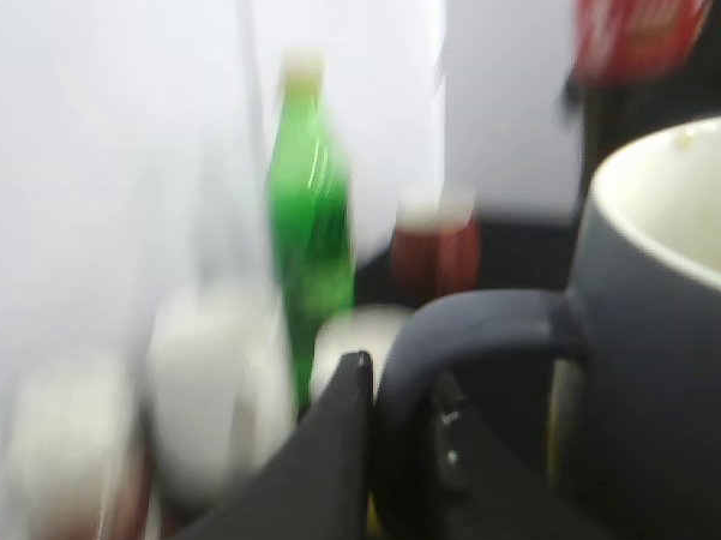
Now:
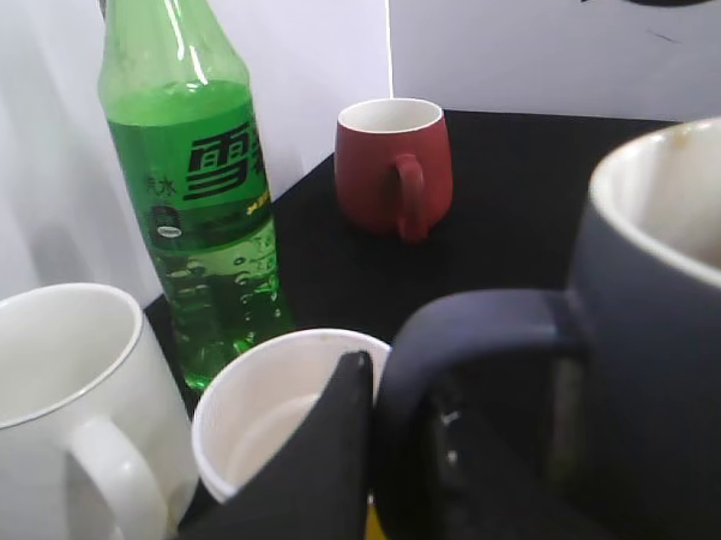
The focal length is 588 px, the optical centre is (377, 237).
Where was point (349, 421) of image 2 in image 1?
on the gripper
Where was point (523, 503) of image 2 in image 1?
on the gripper
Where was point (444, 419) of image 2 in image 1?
on the gripper
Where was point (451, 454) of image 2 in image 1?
on the gripper
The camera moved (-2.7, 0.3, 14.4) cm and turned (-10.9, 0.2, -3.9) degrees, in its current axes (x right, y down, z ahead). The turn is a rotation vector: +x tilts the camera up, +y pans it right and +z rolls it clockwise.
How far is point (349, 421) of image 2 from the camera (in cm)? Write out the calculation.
Match in image 1: it moves with the camera, so can't triangulate
Depth ≈ 9.2 cm
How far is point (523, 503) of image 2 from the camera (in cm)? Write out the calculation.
Match in image 1: it moves with the camera, so can't triangulate
Depth ≈ 7.0 cm
